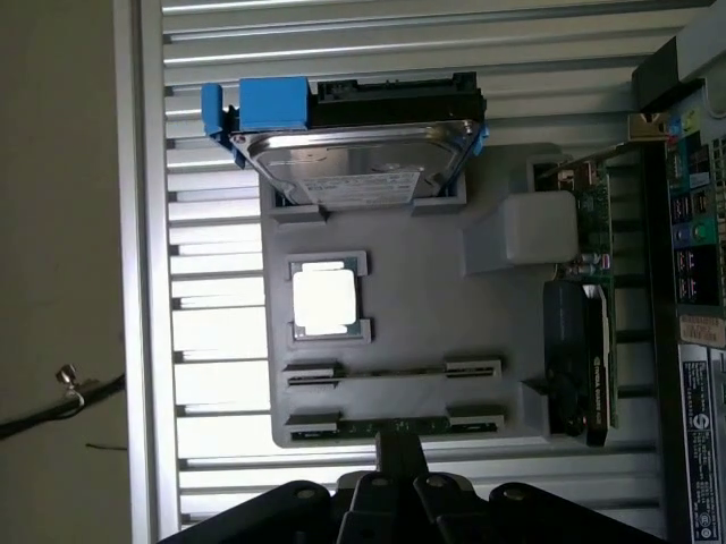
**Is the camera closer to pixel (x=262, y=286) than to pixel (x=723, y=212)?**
no

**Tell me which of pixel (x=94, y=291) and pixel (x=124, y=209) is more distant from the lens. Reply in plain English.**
I'd go with pixel (x=94, y=291).

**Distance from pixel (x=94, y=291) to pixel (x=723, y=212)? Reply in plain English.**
I'd say 142.7 cm.

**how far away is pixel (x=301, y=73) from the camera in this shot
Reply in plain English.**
Maybe 33.5 cm.

